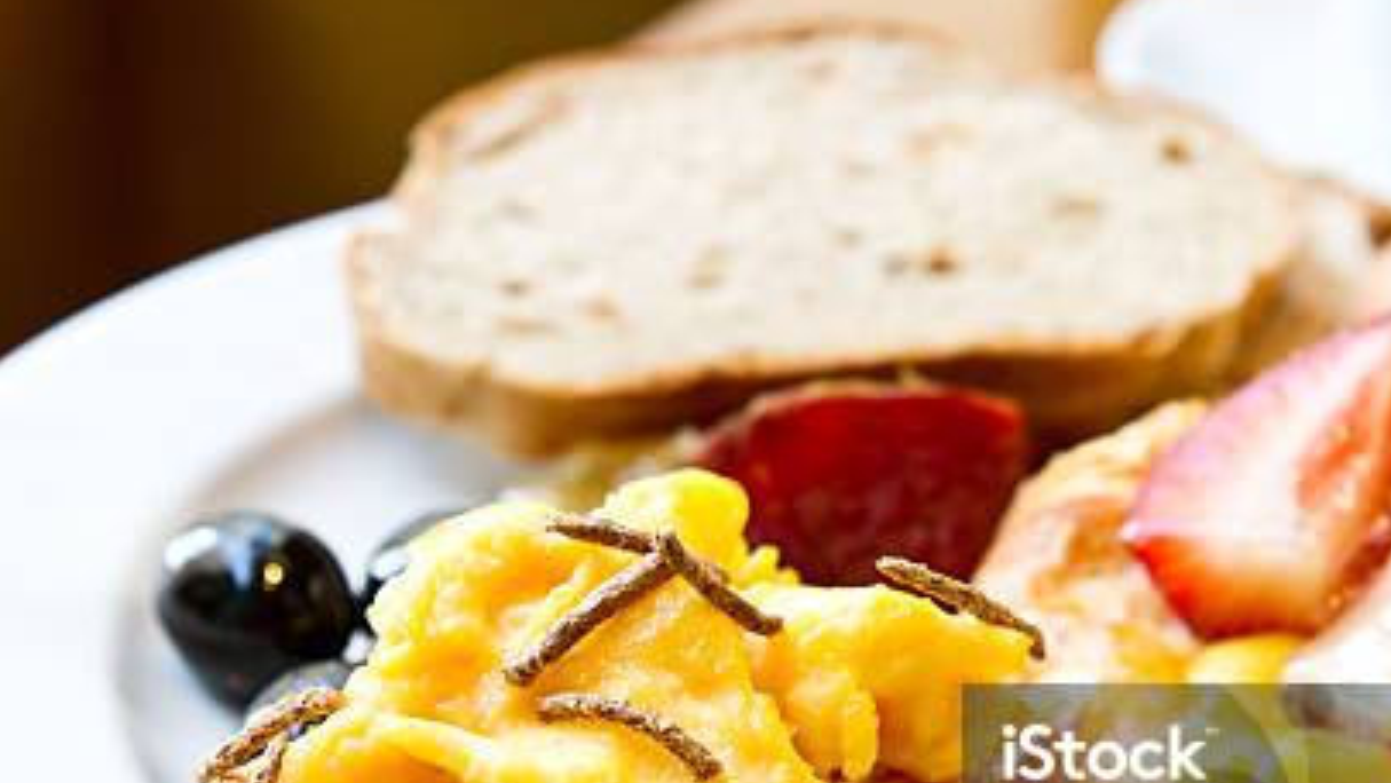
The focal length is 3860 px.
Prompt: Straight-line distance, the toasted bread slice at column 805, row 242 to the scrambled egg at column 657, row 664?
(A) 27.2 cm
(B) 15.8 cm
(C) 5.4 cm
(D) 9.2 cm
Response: (B)

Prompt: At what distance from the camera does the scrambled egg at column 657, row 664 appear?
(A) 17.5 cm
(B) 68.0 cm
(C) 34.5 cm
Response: (C)

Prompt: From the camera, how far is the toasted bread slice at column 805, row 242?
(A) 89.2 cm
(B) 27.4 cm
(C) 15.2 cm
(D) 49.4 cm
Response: (D)

